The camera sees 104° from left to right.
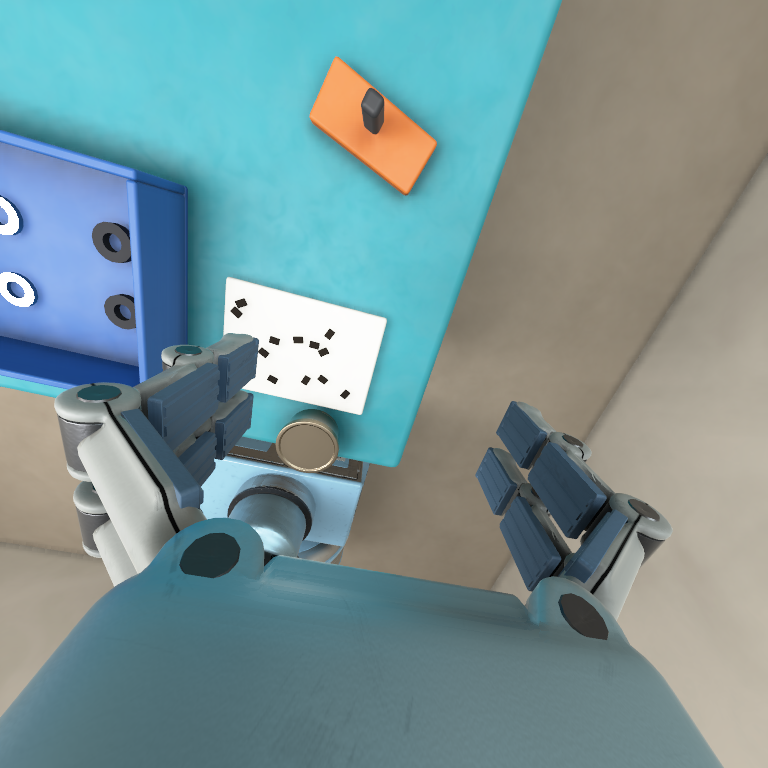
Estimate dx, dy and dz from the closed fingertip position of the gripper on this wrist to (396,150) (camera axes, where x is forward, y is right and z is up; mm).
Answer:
(182, 16, 272)

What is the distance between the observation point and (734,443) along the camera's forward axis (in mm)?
886

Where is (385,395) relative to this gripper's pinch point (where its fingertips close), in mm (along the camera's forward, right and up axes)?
(323, 5, -4)

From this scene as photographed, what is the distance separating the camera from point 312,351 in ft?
1.420

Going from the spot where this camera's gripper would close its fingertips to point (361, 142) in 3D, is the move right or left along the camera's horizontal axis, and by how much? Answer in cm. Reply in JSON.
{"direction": "left", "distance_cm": 2.2}

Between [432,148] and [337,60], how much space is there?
0.123 m

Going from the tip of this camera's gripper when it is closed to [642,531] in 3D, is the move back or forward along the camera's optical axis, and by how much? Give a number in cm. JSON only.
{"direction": "back", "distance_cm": 6.7}

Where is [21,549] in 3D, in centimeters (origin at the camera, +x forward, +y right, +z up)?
(165.2, -200.0, -91.3)

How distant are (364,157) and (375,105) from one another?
0.233 ft

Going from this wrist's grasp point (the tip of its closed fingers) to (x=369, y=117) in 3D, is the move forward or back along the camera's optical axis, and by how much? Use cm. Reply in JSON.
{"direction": "forward", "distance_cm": 12.5}

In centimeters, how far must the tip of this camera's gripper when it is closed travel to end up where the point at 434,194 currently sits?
33.1

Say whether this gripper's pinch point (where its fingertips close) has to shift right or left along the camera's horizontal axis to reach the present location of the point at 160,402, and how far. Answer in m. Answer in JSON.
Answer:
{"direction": "left", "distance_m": 0.054}

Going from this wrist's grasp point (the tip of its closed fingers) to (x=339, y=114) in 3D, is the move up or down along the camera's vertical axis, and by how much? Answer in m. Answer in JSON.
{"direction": "up", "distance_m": 0.300}

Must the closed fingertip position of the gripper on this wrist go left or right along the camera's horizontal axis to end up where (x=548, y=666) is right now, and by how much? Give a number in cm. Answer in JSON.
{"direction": "right", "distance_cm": 2.5}

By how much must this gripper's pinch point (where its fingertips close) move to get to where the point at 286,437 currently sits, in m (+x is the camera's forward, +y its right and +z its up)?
(0.295, -0.142, -0.065)

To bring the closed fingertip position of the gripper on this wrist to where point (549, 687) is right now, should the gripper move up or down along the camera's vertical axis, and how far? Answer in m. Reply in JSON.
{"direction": "down", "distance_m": 0.025}

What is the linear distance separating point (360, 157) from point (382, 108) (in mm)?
70

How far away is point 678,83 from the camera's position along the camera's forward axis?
0.903 m

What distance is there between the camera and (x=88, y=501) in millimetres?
76

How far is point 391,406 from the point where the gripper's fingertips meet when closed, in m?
0.332
